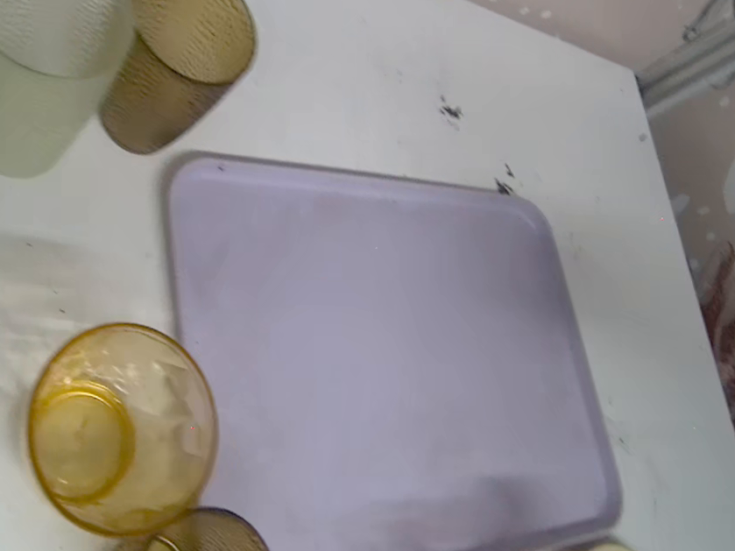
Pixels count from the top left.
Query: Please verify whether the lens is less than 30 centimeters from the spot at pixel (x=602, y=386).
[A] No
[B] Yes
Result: [A] No
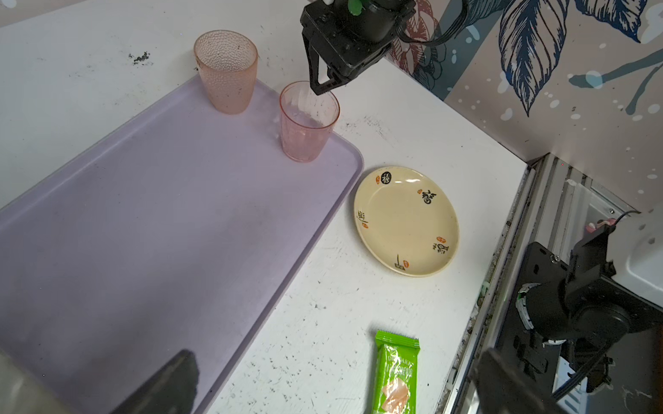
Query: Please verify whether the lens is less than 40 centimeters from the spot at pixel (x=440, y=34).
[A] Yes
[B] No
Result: [B] No
